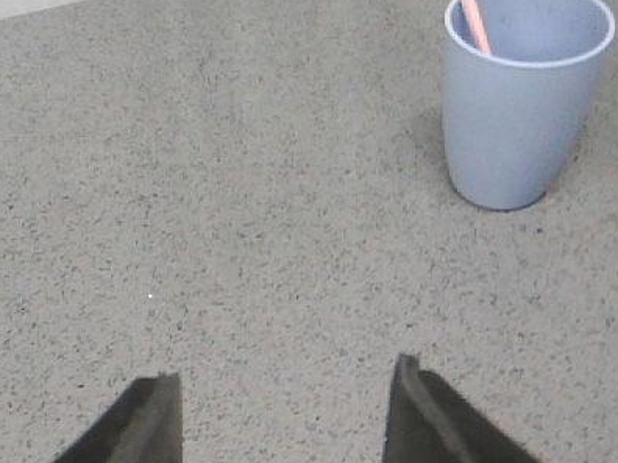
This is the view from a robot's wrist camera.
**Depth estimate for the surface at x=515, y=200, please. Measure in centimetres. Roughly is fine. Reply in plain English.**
Along the camera's viewing axis, the surface at x=515, y=200 is 43 centimetres out.

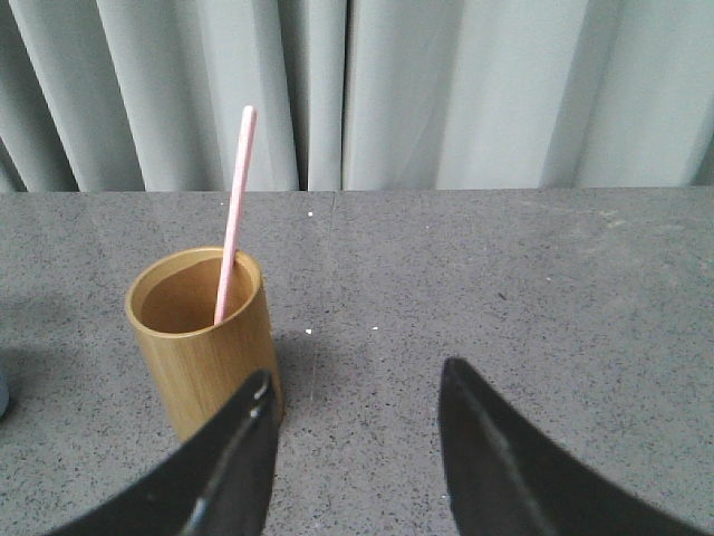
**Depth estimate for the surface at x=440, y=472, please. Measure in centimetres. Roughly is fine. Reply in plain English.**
Along the camera's viewing axis, the surface at x=440, y=472 is 37 centimetres out.

